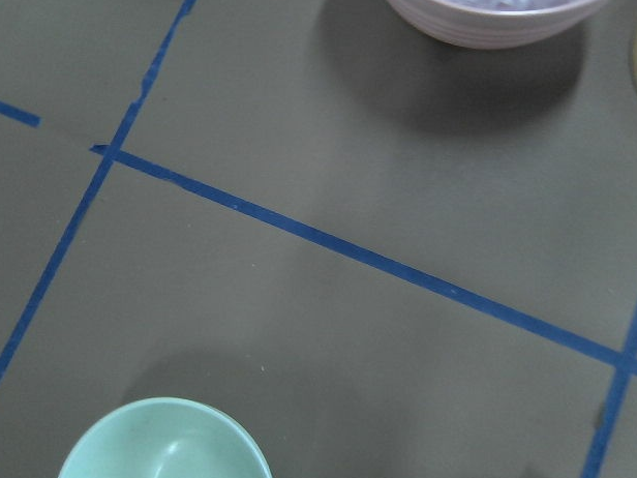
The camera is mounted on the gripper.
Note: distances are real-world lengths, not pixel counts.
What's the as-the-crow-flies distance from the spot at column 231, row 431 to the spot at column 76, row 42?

341 millimeters.

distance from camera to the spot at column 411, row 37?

371 millimeters.

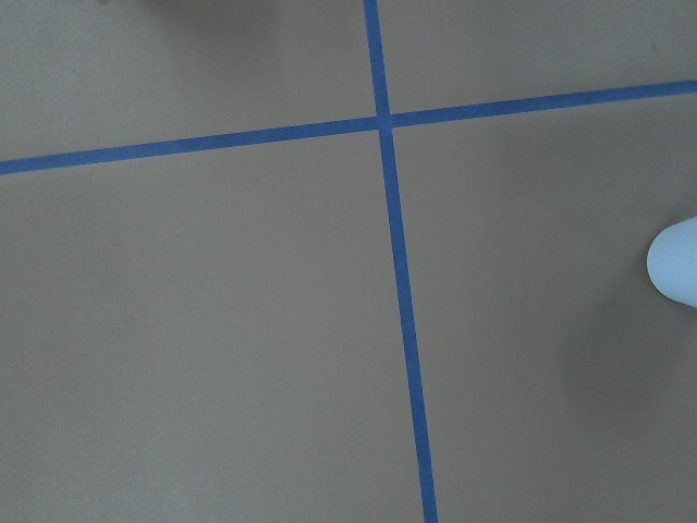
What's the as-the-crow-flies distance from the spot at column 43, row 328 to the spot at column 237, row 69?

241 millimeters.

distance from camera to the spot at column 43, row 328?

376 millimeters.

